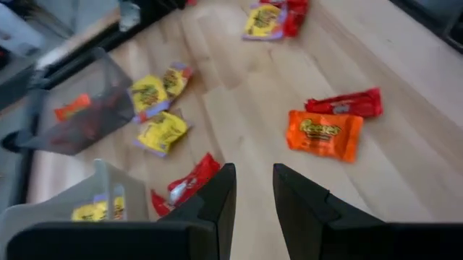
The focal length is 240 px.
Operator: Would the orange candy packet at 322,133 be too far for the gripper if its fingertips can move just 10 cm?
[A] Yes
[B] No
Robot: [A]
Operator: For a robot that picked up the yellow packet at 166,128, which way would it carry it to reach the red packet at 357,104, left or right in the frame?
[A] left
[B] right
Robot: [B]
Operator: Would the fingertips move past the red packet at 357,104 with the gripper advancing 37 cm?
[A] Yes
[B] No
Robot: [A]
